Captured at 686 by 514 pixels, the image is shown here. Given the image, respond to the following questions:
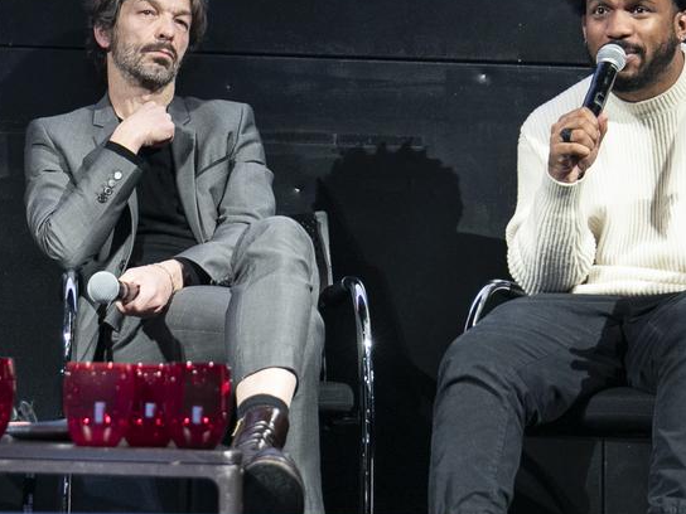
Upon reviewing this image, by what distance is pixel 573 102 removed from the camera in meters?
3.10

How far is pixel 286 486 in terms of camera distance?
1827 mm

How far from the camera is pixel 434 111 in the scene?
348 cm

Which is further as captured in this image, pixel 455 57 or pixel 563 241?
pixel 455 57

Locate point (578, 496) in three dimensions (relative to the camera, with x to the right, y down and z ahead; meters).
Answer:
(0.47, 0.49, 3.47)

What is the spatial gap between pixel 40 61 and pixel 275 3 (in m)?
0.51

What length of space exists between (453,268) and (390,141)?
295 mm

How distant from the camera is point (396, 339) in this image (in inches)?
137

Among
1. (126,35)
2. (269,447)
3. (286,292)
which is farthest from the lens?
(126,35)

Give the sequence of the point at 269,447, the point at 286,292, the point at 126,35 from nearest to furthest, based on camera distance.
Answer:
1. the point at 269,447
2. the point at 286,292
3. the point at 126,35

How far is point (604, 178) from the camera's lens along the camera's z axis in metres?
3.04

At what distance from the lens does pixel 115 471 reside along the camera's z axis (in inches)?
66.2

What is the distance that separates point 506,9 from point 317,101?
1.45 feet

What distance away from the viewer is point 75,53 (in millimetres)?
3396

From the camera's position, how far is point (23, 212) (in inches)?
133

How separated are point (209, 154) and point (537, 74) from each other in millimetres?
760

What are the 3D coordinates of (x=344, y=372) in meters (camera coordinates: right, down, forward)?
(0.00, 0.24, 3.43)

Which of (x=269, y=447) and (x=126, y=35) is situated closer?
(x=269, y=447)

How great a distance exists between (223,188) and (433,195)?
51cm

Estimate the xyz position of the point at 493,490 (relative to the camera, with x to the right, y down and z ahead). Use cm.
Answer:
(22, 34, 249)

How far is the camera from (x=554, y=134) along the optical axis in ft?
9.08

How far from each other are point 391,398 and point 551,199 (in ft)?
2.43
